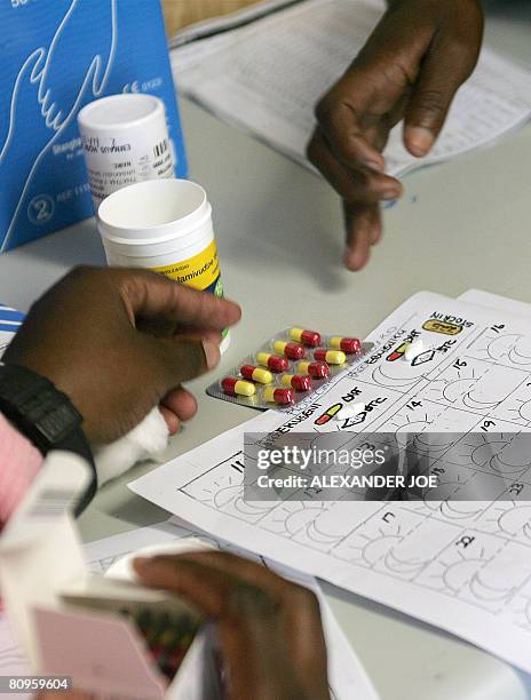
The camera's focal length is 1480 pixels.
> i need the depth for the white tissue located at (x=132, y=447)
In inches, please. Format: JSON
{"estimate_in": 25.6}
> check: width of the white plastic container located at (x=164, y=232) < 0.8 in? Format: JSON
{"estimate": false}
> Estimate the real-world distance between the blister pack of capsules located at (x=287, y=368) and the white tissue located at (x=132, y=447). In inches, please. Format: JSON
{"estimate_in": 3.7}
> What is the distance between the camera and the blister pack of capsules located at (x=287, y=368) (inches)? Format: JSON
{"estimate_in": 27.7}
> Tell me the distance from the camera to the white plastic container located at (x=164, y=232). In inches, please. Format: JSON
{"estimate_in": 27.1}
